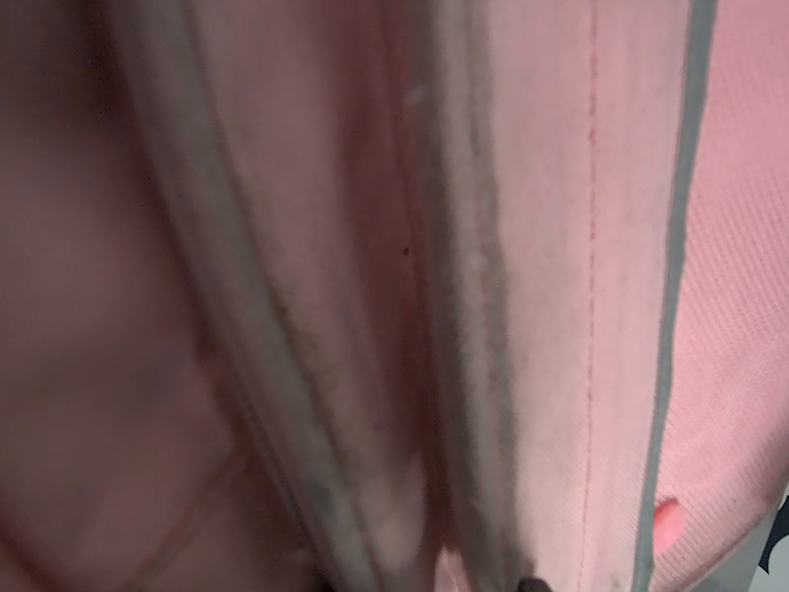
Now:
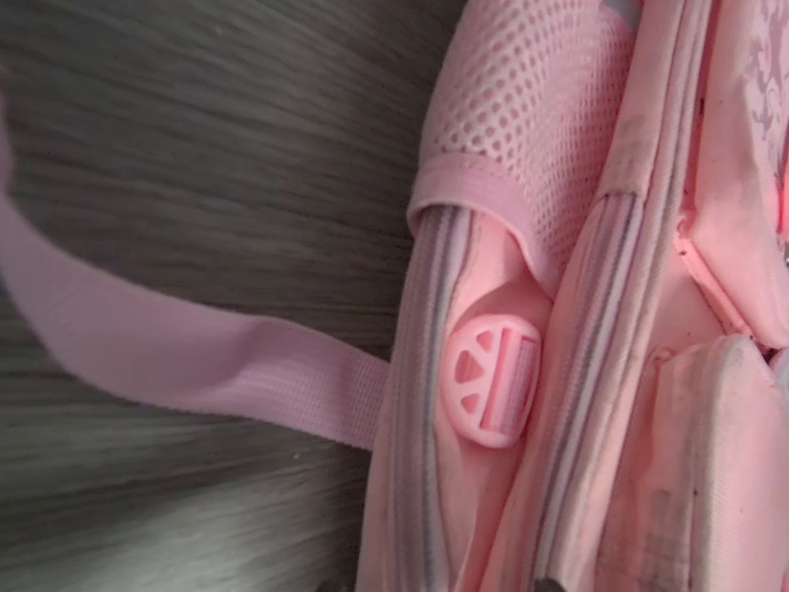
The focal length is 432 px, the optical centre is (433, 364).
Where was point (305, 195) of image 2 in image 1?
out of view
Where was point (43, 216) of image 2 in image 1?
out of view
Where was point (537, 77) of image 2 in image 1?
out of view
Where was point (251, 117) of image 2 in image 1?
out of view
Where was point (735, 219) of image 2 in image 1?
out of view
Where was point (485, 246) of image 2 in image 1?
out of view
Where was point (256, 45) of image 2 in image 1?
out of view
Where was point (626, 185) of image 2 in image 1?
out of view
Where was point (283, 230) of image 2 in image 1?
out of view
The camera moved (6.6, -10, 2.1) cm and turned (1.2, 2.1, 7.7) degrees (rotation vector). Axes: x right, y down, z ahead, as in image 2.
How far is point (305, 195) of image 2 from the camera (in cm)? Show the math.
In image 1: out of view, so can't triangulate
Depth by eye ≈ 11.0 cm
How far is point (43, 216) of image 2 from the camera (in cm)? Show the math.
In image 1: out of view, so can't triangulate
Depth by eye ≈ 7.8 cm
